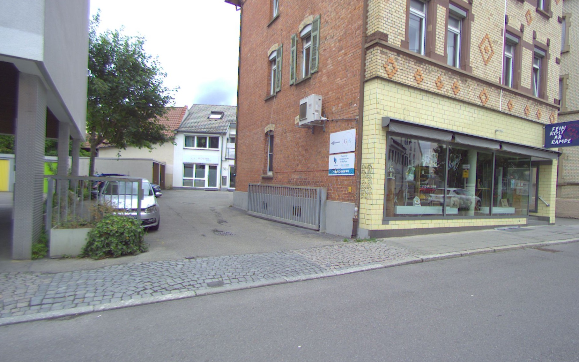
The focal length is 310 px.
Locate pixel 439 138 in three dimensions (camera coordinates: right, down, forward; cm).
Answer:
(453, -123, 948)

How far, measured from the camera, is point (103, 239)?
235 inches

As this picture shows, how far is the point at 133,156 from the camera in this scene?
2365cm

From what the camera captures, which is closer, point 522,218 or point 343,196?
point 343,196

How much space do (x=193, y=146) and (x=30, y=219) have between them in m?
24.8

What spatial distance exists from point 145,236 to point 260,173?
6.70 meters

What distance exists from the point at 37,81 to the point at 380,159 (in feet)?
24.7

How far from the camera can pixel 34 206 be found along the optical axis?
20.0 ft

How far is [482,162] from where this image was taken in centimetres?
2701

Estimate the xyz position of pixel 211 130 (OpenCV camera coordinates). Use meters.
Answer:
(-7.41, -4.57, 29.81)

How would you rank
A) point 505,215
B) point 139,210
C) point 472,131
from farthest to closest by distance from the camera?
point 505,215, point 472,131, point 139,210

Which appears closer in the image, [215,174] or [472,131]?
[472,131]

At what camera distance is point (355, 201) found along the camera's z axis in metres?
8.45

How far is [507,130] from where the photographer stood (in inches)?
445

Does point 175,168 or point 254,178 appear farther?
point 175,168

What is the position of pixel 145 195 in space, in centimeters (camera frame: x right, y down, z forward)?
(-414, 41, 902)

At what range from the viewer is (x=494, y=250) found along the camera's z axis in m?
7.47

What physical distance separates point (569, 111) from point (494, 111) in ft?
34.7

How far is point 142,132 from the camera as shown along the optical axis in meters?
18.5

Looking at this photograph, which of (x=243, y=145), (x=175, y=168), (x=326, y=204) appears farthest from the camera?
(x=175, y=168)

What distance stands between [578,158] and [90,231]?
22.3 meters

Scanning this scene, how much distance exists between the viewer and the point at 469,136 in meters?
9.85

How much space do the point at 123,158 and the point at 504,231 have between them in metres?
23.7
